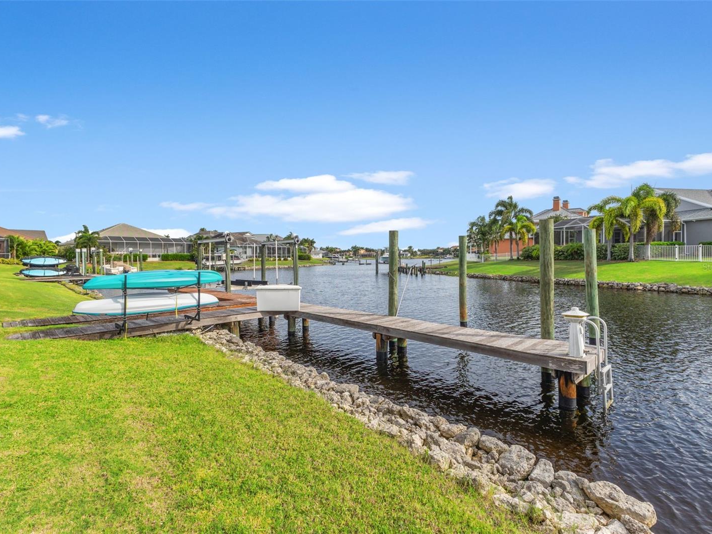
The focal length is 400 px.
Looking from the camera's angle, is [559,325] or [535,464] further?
[559,325]

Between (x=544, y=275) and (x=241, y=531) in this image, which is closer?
(x=241, y=531)

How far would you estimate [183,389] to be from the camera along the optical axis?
22.6 ft

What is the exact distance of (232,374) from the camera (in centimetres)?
800

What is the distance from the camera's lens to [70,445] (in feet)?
15.6

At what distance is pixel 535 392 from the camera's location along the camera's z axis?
9709mm

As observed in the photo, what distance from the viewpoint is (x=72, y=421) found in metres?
5.34

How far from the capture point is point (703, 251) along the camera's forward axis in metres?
36.2

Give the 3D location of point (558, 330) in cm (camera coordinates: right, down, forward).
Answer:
(793, 251, 1606)

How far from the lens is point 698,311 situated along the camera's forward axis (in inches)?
804

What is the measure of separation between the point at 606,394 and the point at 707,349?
7800mm

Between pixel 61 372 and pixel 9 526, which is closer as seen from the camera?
pixel 9 526

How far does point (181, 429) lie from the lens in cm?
536

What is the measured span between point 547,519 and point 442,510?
121 centimetres

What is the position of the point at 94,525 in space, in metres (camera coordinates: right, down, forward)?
(-2.33, 2.31, 3.55)

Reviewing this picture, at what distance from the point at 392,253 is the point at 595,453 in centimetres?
831

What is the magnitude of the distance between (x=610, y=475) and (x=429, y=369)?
5.67 metres

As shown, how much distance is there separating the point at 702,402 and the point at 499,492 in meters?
7.27

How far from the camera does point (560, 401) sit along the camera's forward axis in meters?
8.59

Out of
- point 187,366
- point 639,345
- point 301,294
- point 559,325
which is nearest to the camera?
point 187,366

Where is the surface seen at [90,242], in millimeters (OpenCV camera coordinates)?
(-31909, -2952, 47751)

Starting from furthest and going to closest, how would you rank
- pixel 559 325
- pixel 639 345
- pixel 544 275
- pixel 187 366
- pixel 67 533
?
pixel 559 325 > pixel 639 345 > pixel 544 275 > pixel 187 366 > pixel 67 533

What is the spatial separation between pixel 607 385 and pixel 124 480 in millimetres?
8744
